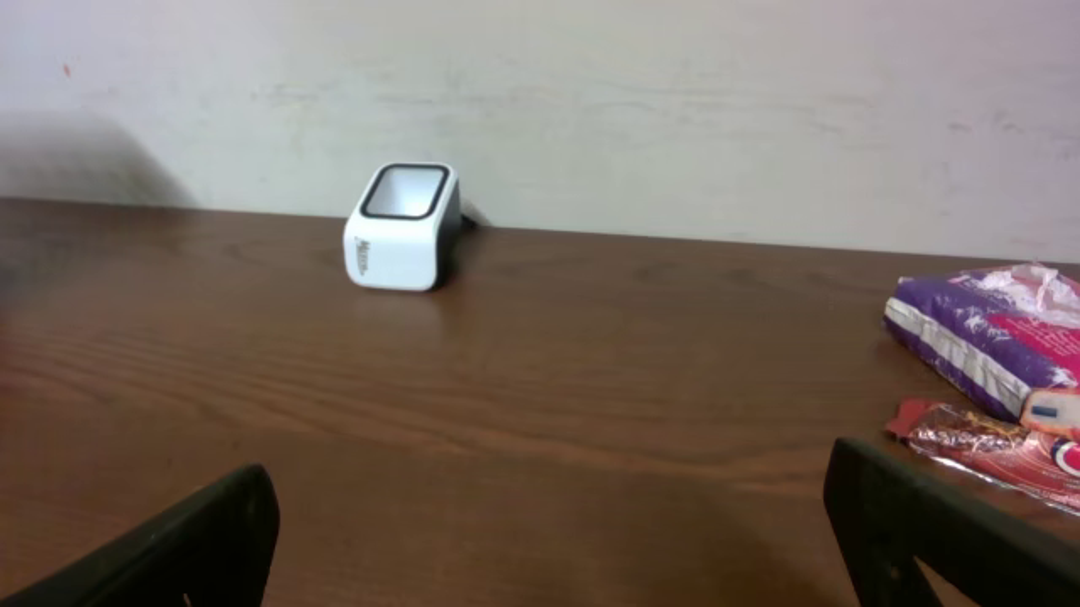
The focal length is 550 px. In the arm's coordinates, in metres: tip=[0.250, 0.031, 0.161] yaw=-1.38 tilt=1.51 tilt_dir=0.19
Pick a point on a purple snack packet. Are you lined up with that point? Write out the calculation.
Purple snack packet: pixel (988, 321)
Going straight down, the gripper lands: below the image
Error right in the image ≈ 0.299 m
Error up in the image ≈ 0.244 m
Image right, in the arm's axes = (cos(yaw), sin(yaw)) = (cos(-1.38), sin(-1.38)) = (0.190, -0.982)
Image up, in the arm's axes = (-sin(yaw), cos(yaw)) = (0.982, 0.190)
Move = error right × image right + error up × image up = 0.299 × (0.190, -0.982) + 0.244 × (0.982, 0.190) = (0.296, -0.247) m
Goal = tip + move = (0.250, 0.031) + (0.296, -0.247) = (0.546, -0.216) m
Length of the move = √(0.296² + (-0.247)²) = 0.386 m
Lined up (within 0.02 m)? 0.386 ≥ 0.02, so no
